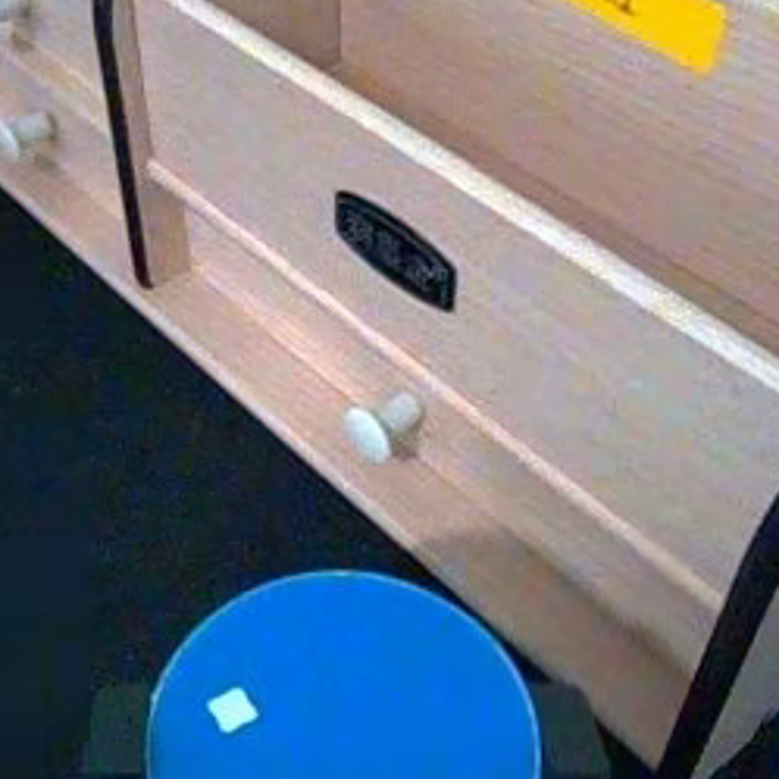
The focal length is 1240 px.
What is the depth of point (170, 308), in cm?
30.0
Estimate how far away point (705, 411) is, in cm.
17.3
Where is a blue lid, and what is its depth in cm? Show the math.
Position in the image: (342, 764)
Edges: (148, 757), (539, 757)
Span in the image = 539 - 148 = 391 px
Actual span ≈ 4.6 cm
Depth = focal length · actual span / span in the image = 1240 · 4.6 / 391 = 14.6 cm
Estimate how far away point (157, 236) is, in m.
0.292
